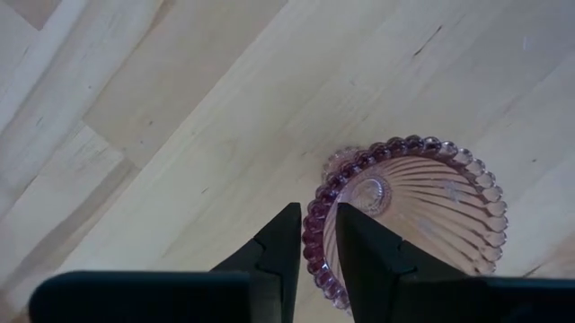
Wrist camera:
1. How far back from the lens is the pale pink candle stick holder at (409, 215)?
4.6 in from the camera.
2. The pale pink candle stick holder at (409, 215) and the spot at pixel (239, 54): distance?
~4.9 in
3. Which is closer to the camera if you compare the spot at pixel (453, 241) and the spot at pixel (173, 176)?
The spot at pixel (453, 241).
4. What's the depth to the spot at pixel (524, 88)?
I'd say 6.7 in.
